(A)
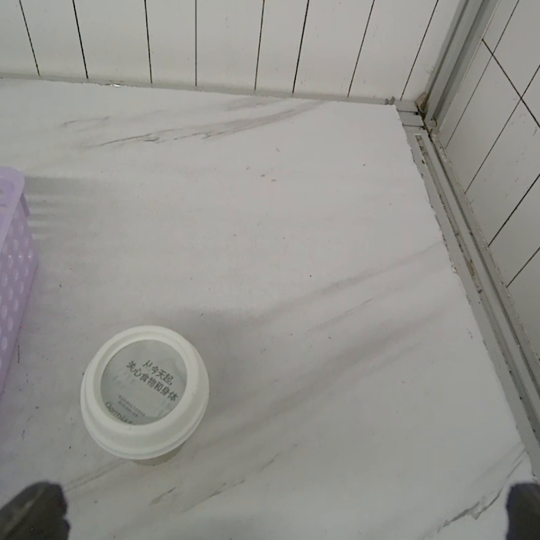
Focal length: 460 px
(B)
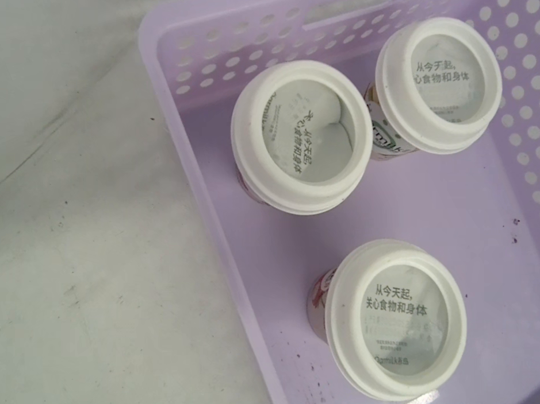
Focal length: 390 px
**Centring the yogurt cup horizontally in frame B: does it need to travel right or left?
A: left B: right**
A: left

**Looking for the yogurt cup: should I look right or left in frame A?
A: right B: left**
B: left

